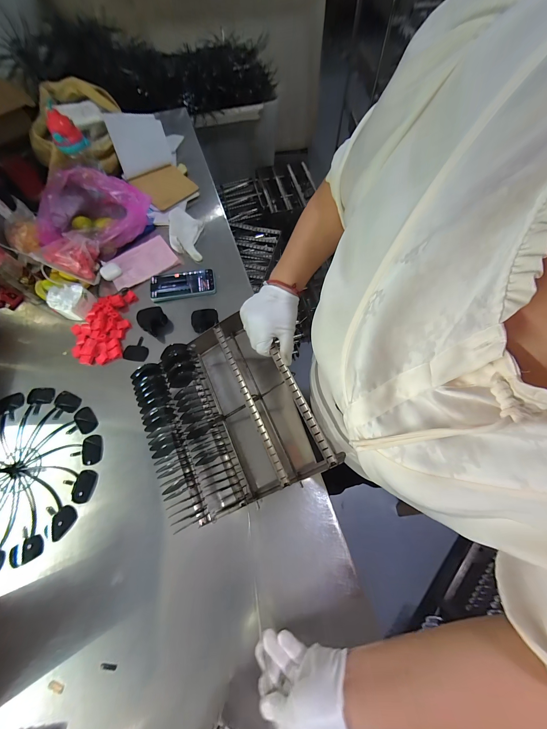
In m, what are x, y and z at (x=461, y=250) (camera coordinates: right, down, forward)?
(0.129, -0.078, 0.174)

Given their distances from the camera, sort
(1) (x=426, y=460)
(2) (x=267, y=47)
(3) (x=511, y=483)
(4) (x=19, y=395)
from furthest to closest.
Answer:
(2) (x=267, y=47), (4) (x=19, y=395), (1) (x=426, y=460), (3) (x=511, y=483)

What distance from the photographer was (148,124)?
0.766 meters

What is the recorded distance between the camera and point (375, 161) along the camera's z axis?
211 millimetres

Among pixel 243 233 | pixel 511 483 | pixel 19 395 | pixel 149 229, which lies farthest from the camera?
pixel 243 233

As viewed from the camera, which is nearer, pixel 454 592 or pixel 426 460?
pixel 426 460

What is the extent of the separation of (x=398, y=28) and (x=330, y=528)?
1.297m

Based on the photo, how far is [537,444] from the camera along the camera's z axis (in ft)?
0.550

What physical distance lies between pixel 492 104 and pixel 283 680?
0.593 m

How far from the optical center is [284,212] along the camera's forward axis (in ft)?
3.749

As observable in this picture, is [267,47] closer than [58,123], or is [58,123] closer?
[58,123]

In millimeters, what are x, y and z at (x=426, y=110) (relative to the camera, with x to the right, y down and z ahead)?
(105, -173, 173)

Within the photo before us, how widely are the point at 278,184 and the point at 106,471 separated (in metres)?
1.362

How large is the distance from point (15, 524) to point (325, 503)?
576 millimetres

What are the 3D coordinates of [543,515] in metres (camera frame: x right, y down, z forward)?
(0.186, 0.104, 0.173)

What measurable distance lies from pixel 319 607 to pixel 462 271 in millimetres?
536

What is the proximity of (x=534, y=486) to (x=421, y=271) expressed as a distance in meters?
0.167

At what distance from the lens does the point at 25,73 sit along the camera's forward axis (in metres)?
1.015

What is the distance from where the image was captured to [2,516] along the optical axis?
47.8 cm

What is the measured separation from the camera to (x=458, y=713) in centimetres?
23.8

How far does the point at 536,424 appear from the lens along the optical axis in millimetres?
160

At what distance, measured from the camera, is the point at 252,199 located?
1.199 meters
